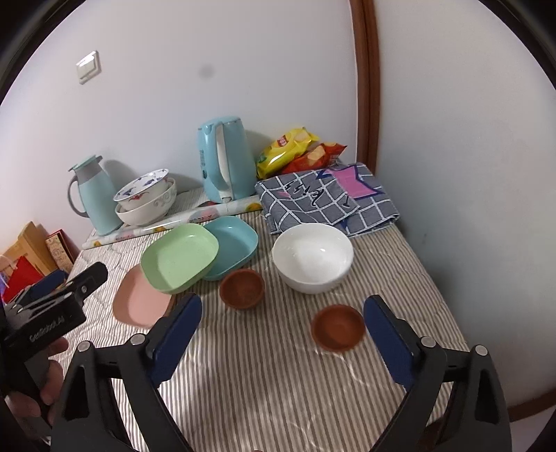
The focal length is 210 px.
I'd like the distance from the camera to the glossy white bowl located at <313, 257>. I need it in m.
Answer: Approximately 0.359 m.
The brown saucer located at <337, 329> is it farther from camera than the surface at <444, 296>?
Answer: No.
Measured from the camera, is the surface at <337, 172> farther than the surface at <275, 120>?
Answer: No.
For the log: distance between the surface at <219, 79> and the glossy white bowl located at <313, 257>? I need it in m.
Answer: Approximately 0.519 m.
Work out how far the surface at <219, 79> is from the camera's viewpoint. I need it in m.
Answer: Approximately 0.445 m.
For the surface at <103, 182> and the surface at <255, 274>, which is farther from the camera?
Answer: The surface at <103, 182>.
